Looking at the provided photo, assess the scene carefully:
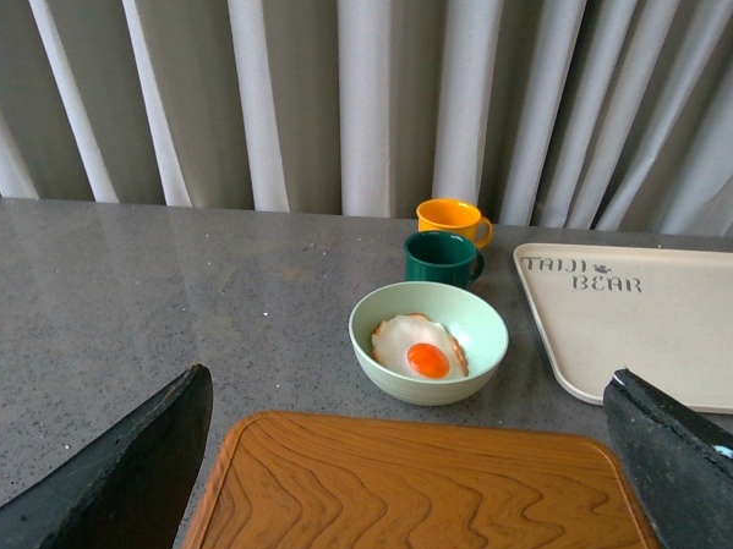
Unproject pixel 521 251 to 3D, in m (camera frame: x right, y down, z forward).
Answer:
(0.198, -0.030, 0.625)

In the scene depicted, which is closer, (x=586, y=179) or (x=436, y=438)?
(x=436, y=438)

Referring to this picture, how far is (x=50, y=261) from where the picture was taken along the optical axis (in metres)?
0.600

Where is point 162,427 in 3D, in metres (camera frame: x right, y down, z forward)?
(-0.033, 0.025, 0.078)

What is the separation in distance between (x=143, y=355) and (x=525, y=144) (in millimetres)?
522

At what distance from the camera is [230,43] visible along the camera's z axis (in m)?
0.626

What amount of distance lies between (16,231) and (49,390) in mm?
364

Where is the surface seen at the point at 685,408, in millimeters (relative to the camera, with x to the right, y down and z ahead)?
(56, 24, 85)

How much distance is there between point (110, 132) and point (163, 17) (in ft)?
0.631

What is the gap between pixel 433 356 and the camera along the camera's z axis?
0.419 metres

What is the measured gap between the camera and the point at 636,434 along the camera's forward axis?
3.51 inches

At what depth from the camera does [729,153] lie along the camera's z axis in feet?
2.006

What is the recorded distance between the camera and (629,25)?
54.2cm

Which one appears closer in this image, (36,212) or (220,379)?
(220,379)

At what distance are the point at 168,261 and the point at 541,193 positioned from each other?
1.704 ft

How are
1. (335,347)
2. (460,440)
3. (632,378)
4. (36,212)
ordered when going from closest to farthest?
(632,378) < (460,440) < (335,347) < (36,212)

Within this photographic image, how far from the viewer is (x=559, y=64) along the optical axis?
0.571 metres

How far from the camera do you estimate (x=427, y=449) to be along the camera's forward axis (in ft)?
1.174

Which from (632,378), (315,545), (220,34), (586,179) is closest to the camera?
(632,378)

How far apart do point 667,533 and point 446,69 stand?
59.5 cm

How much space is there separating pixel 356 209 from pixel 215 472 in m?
0.454

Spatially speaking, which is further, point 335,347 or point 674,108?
point 674,108

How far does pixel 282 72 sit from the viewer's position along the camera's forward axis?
605 millimetres
